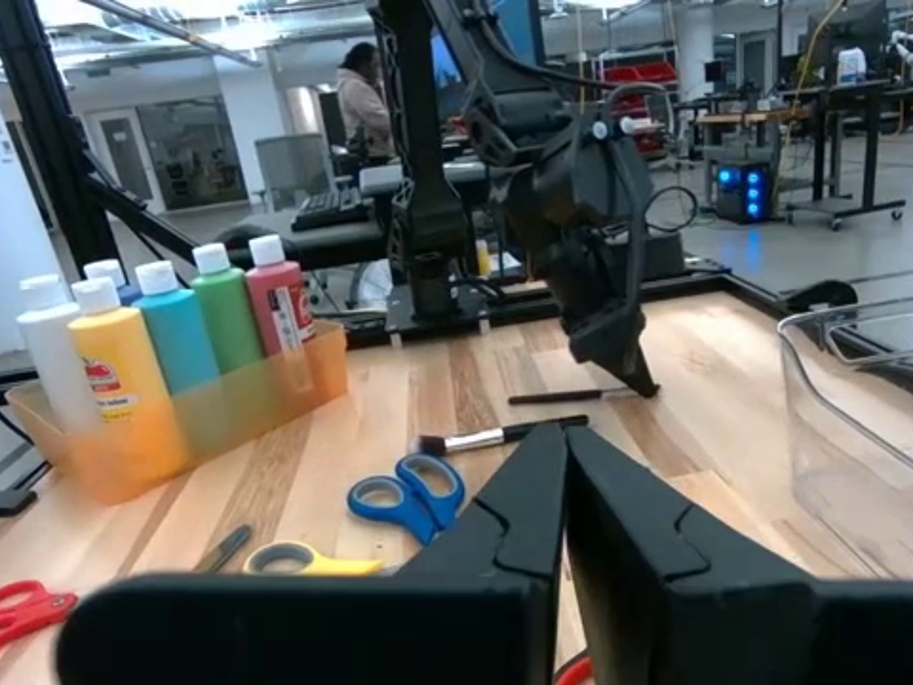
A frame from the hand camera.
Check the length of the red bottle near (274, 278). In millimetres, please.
105
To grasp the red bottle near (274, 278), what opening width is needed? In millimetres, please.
44
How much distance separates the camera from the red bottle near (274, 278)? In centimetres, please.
54.7
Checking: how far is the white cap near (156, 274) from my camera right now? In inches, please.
19.8
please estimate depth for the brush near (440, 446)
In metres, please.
0.480
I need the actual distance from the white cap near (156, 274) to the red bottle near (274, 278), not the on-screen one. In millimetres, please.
92
